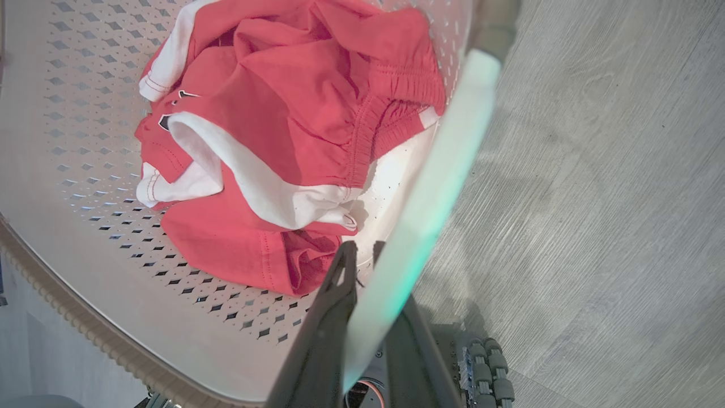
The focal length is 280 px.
(1) Tell me by how much the point at (635, 158) is farther from the camera than the point at (195, 273). Use a full sentence.
Solution: The point at (635, 158) is farther from the camera than the point at (195, 273) by 16.4 cm.
(2) Measure the point at (635, 158) to the point at (561, 267), straight line. Use a full sentence.
Solution: In the real scene, the point at (635, 158) and the point at (561, 267) are separated by 16.8 cm, point to point.
(3) What is the distance between the camera and the point at (314, 131)? Use a full sentence.
Solution: The distance from the camera to the point at (314, 131) is 16.9 cm.
(4) Can you tell me whether the point at (666, 112) or the point at (222, 164) is closer to the camera? Use a full sentence.
Solution: Between the point at (666, 112) and the point at (222, 164), the one that comes first in depth is the point at (222, 164).
(5) Give me the range from the camera to the point at (561, 267). Use a full sentence.
Solution: Measured from the camera, the point at (561, 267) is 37.8 cm away.
(6) How far is the point at (254, 35) from where the picture was taken? Use a full sentence.
Solution: The point at (254, 35) has a depth from the camera of 17.7 cm.
